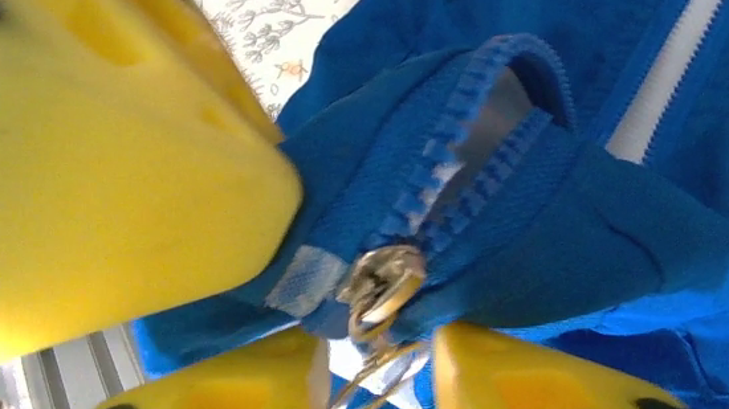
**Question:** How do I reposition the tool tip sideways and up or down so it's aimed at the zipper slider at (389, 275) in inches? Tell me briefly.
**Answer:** Jog 0.0 in to the right and 1.1 in up.

